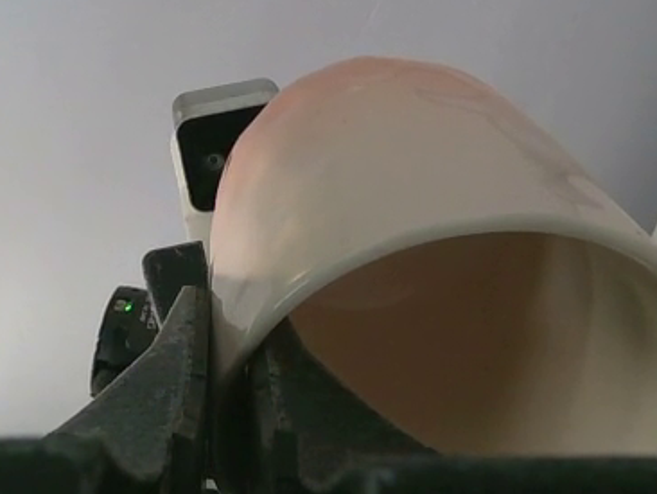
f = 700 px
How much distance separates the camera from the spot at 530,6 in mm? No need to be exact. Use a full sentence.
In this image, the depth of the spot at 530,6 is roughly 736mm.
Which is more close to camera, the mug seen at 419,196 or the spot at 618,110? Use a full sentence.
The nearer to the camera, of the mug seen at 419,196 and the spot at 618,110, is the mug seen at 419,196.
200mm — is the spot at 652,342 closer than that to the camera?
yep
